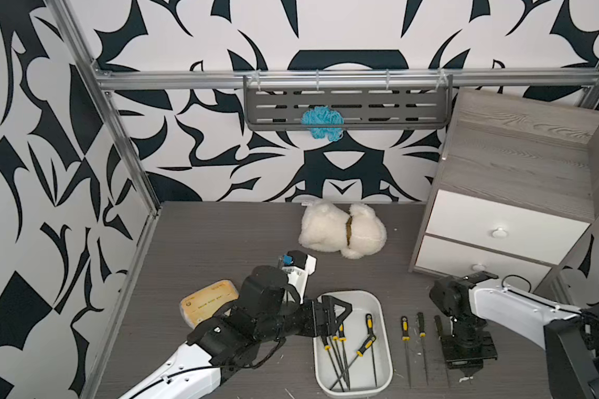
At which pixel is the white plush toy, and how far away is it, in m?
(357, 233), 1.050 m
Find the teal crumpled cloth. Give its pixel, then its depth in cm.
(321, 121), 92.5 cm
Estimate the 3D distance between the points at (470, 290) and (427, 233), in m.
0.28
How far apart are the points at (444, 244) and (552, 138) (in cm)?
34.9
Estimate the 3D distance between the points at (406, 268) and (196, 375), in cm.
67.7
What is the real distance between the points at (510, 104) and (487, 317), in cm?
52.6
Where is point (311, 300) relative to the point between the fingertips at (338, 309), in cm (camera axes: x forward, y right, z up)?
-9.9, -4.6, 3.0
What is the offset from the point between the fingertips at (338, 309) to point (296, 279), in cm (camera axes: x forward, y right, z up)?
-6.3, -7.4, 6.1
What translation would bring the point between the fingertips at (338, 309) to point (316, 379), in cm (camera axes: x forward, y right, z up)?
6.6, -4.4, -15.7
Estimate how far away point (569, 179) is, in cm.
84.2
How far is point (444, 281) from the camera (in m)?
0.80
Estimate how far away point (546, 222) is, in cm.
78.8
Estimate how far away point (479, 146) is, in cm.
90.9
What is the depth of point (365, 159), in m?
1.15
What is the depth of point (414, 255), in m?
1.02
